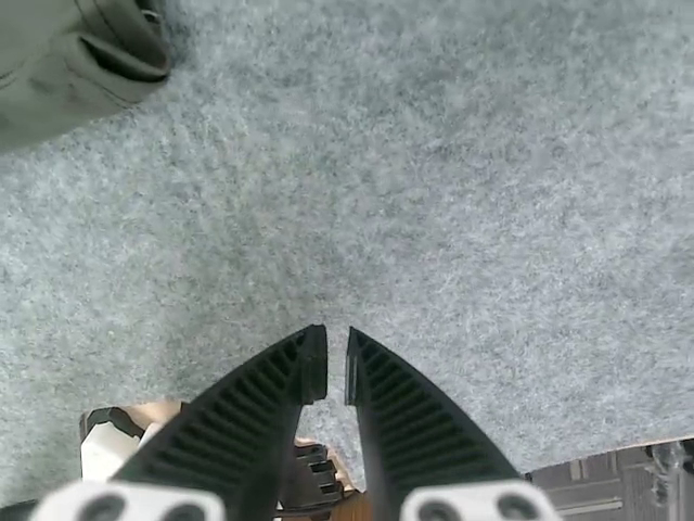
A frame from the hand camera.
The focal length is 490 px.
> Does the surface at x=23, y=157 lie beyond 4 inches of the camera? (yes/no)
yes
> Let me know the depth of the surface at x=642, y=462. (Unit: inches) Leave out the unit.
47.6
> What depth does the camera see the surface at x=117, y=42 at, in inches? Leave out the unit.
6.2
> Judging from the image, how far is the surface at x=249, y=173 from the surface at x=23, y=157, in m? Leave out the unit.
0.090
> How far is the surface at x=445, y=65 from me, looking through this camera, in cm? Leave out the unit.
17.2
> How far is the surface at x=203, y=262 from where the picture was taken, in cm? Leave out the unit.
21.0
